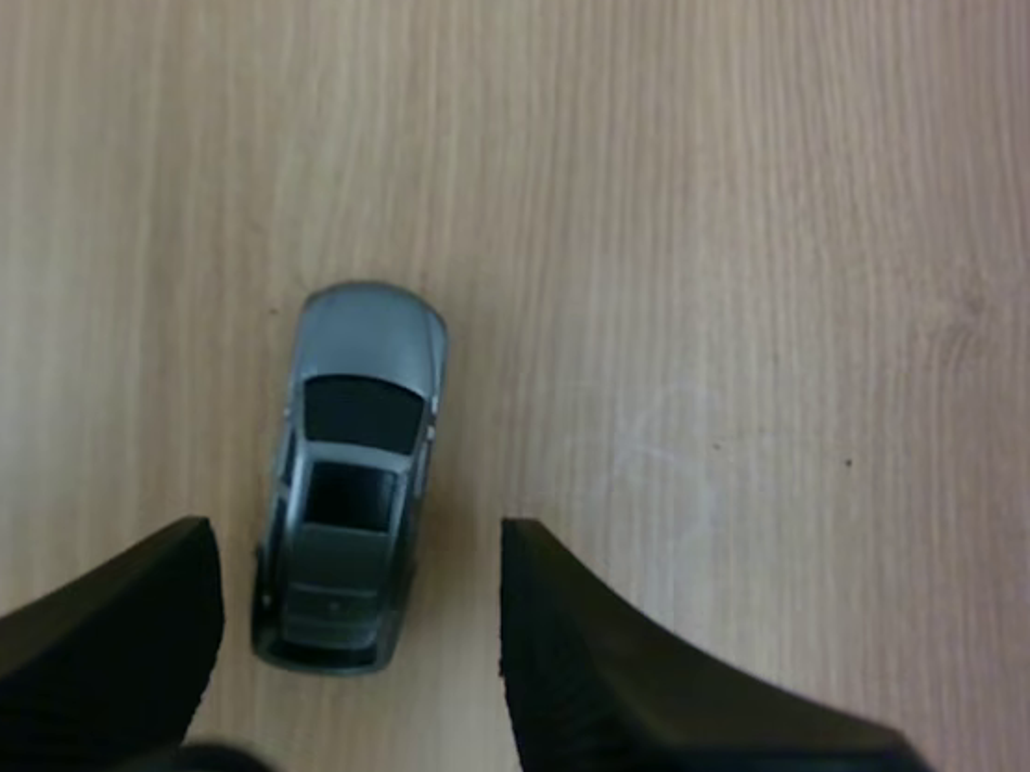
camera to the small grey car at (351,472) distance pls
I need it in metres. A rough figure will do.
0.12 metres
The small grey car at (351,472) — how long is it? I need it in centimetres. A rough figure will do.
7 centimetres
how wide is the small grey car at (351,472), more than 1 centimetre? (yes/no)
yes
